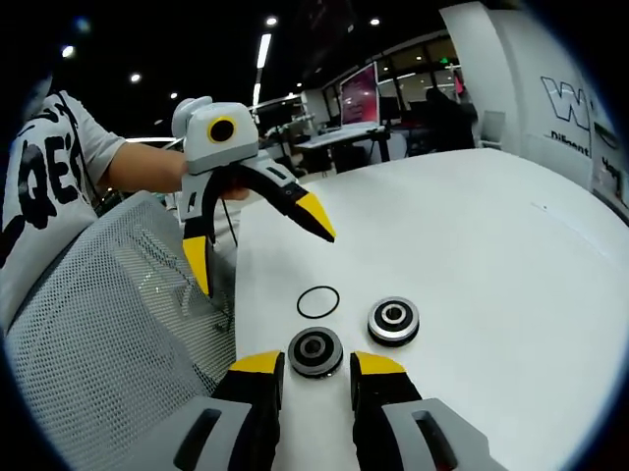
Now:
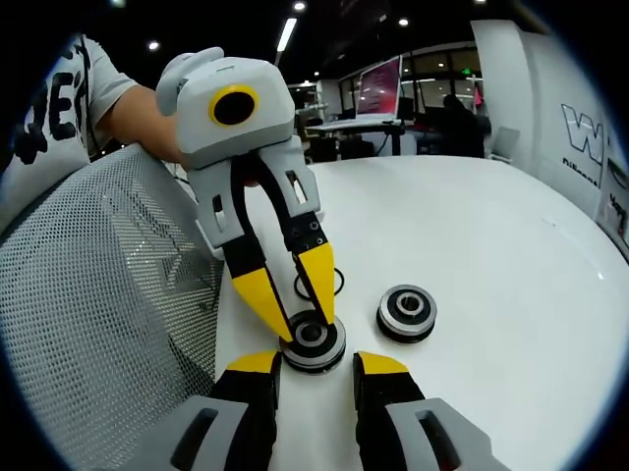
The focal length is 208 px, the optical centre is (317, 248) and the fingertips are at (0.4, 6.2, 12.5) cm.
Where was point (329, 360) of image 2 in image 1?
[329, 366]
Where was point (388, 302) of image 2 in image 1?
[375, 315]
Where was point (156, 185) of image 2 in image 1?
[164, 228]
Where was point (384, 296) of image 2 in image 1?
[372, 310]
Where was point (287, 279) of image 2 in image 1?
[291, 300]
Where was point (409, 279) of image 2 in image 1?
[396, 289]
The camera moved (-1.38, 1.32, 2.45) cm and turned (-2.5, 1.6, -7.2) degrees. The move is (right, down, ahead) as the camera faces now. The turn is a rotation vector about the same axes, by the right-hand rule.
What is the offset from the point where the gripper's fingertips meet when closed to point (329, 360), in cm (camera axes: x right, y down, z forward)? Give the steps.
In image 1: (329, 366)
Lens distortion: too large to triangulate
Depth by eye ≈ 10.8 cm
Right of the camera ≈ 0.7 cm
Down from the camera ≈ 6.4 cm
From the fingertips = (right, down, depth) - fingertips = (0.7, 6.4, 10.8) - (0.4, 6.2, 12.5) = (0.3, 0.2, -1.7) cm
Between the fingers? yes
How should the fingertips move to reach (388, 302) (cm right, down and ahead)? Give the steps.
In image 1: (375, 315)
Lens distortion: small
Without the rotation = (375, 315) rotated by (2.5, -1.6, 7.2) degrees = (360, 311)
Shift in x = 360 - 388 = -28 px
Pixels from centre = 360 - 317 = 43 px
Depth = (focal length · move right - pixels from centre · move ahead) / shift = (208 · (-1.38) - 43 · 2.45) / (-28) = (-287.04 - 105.35) / (-28) = -392.39 / (-28) = 14.0 cm
Right of the camera ≈ 5.1 cm
Down from the camera ≈ 3.9 cm
From the fingertips = (right, down, depth) - fingertips = (5.1, 3.9, 14.0) - (0.4, 6.2, 12.5) = (4.7, -2.3, 1.5) cm
Between the fingers? no
